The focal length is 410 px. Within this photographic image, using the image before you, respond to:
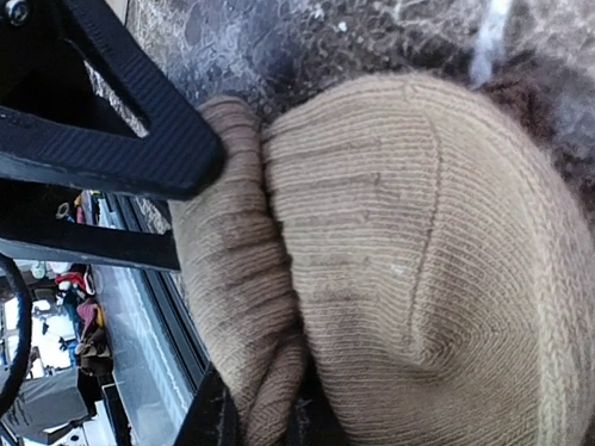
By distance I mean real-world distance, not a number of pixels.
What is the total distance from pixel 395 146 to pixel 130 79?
2.25 inches

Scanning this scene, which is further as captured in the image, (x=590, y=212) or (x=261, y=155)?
(x=261, y=155)

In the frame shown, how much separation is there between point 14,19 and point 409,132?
0.298 feet

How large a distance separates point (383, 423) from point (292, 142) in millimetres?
58

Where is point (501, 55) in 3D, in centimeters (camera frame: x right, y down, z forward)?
(3.1, -2.4, 5.2)

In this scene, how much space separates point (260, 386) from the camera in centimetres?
6.7

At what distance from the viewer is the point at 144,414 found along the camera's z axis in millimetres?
381

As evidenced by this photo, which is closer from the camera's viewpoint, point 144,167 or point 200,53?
point 144,167

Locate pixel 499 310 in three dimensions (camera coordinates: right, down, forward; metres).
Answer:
(0.030, 0.013, 0.055)

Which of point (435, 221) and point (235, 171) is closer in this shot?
point (435, 221)

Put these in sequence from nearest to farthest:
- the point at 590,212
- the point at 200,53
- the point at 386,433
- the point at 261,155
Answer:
the point at 590,212 < the point at 386,433 < the point at 261,155 < the point at 200,53

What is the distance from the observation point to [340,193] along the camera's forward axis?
2.90 inches

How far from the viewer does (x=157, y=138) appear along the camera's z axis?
0.252 feet

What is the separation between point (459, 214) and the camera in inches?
2.29

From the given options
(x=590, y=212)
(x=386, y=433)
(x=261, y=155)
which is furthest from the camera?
(x=261, y=155)

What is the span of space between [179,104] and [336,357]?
0.199 feet

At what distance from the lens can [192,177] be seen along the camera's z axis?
7.7 centimetres

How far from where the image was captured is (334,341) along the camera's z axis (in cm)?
7.6

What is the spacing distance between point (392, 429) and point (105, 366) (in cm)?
62.7

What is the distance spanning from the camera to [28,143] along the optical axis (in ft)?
0.215

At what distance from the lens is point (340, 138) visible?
0.074 m

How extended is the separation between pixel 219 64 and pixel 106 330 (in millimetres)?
544

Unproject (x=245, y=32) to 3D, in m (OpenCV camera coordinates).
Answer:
(-0.014, -0.055, 0.109)
